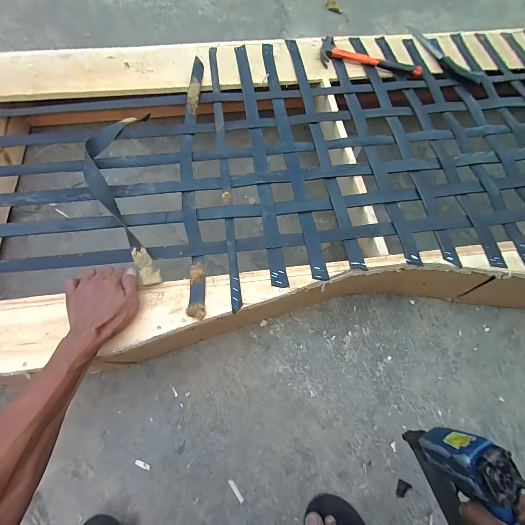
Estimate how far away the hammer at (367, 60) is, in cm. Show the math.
Edge pixels: (321, 45), (418, 78)
Physical size across the view ≈ 26.4 cm
Size in pixels = √((418 - 321)² + (78 - 45)²) = 102 px
Focal length ≈ 270 px
Depth = focal length · physical size / size in pixels = 270 · 26.4 / 102 = 69.9 cm
